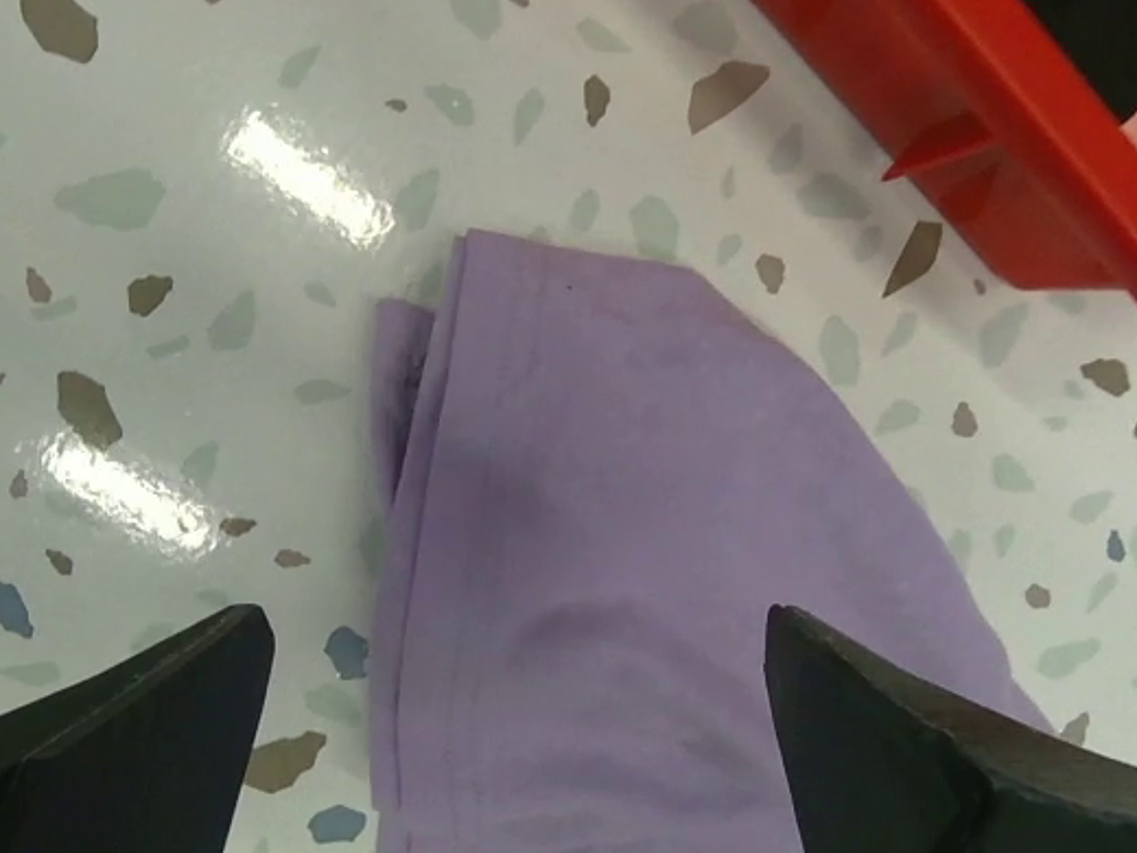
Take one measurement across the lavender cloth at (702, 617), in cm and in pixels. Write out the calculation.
Actual size ≈ 18.4 cm
Endpoints: (377, 617), (980, 617)
Size in the image = 980 - 377 = 603 px
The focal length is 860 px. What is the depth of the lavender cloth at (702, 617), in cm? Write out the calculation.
Distance = focal length · actual size / size in the image = 860 · 18.4 / 603 = 26.2 cm
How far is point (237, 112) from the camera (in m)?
0.209
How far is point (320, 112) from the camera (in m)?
0.213
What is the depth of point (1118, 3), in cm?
18.6
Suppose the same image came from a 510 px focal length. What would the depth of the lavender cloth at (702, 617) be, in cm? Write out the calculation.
Distance = focal length · actual size / size in the image = 510 · 18.4 / 603 = 15.6 cm
